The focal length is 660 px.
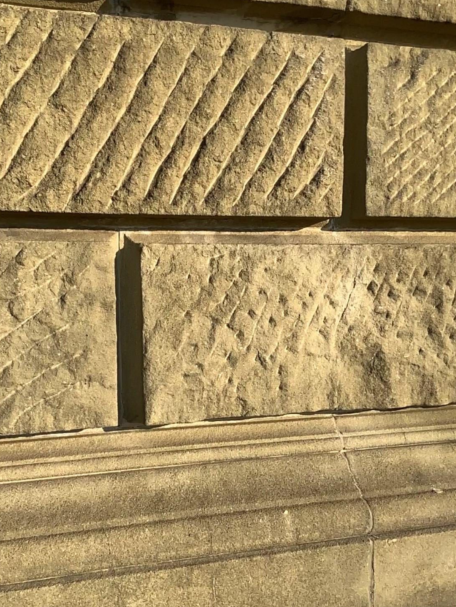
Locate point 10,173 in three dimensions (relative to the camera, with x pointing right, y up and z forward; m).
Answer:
(-0.48, 0.28, 1.44)

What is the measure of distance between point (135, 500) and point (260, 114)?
0.98 metres

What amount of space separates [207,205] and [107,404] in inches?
20.9

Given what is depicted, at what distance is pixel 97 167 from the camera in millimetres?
1504

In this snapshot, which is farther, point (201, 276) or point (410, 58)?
point (410, 58)

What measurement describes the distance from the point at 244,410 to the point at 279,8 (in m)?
1.01

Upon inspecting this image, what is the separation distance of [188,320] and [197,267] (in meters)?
0.13

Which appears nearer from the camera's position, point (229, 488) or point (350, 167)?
point (229, 488)

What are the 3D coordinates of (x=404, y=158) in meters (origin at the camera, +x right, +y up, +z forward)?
(0.46, 0.38, 1.77)

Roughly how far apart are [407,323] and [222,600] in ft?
2.79

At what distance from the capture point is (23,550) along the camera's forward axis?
140 centimetres

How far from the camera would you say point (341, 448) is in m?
1.80

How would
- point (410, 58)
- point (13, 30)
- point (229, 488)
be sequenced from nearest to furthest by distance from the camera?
point (13, 30) < point (229, 488) < point (410, 58)

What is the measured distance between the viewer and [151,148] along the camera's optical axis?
5.06 ft

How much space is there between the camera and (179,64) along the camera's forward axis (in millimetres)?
1565

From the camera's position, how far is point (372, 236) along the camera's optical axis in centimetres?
181

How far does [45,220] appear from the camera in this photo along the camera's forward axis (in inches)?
58.7

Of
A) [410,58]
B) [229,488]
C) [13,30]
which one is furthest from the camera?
[410,58]

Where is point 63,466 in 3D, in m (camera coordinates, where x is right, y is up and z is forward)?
(-0.39, -0.39, 1.56)

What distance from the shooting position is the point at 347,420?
6.10ft

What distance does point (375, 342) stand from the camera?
69.9 inches

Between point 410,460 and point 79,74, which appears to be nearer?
point 79,74

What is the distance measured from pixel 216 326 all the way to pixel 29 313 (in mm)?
446
